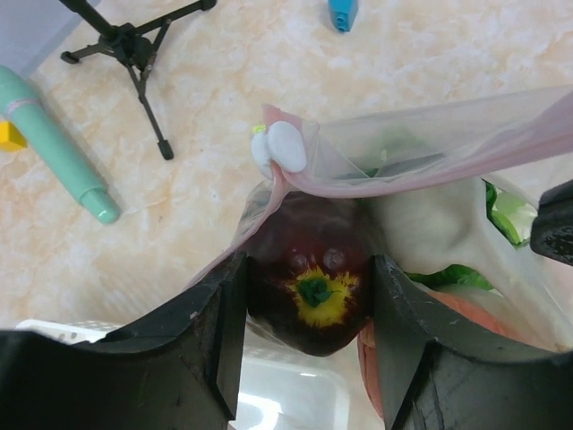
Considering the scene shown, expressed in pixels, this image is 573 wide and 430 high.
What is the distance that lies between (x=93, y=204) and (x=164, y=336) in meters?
0.39

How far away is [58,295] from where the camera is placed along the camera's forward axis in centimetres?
44.1

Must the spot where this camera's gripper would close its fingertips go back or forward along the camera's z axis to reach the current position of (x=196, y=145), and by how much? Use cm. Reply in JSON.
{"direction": "forward", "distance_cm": 28.6}

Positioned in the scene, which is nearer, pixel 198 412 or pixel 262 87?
pixel 198 412

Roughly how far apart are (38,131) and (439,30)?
1.479 feet

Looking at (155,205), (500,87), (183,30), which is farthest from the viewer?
(183,30)

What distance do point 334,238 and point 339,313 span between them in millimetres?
25

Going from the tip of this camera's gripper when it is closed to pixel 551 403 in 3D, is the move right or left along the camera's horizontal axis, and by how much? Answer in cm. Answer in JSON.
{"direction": "right", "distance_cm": 1.9}

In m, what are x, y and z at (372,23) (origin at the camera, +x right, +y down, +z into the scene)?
(0.095, -0.209, 0.416)

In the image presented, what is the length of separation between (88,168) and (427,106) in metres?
0.37

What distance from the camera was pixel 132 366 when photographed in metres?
0.05

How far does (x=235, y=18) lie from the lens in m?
0.45

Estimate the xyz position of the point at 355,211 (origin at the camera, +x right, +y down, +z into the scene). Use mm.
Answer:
(26, -1, 141)

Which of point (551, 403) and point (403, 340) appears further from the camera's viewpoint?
point (403, 340)

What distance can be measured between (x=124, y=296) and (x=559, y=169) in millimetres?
456

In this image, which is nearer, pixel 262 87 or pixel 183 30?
pixel 262 87

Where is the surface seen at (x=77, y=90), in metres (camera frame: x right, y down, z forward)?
(-0.252, -0.151, 0.480)

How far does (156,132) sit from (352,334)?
0.36 meters

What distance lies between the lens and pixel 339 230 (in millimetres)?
133

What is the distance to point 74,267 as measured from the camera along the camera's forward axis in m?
0.44

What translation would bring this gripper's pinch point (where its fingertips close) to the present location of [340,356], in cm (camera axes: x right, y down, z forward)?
(4.4, 11.7, 21.9)

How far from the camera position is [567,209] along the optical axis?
7.9 cm

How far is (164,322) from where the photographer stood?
0.08 m

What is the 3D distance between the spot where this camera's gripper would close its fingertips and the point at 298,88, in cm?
31.5

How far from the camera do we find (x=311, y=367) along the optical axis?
37.1 cm

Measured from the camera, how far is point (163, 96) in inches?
17.87

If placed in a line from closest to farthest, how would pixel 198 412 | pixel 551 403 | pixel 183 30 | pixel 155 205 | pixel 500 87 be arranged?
pixel 551 403, pixel 198 412, pixel 500 87, pixel 155 205, pixel 183 30
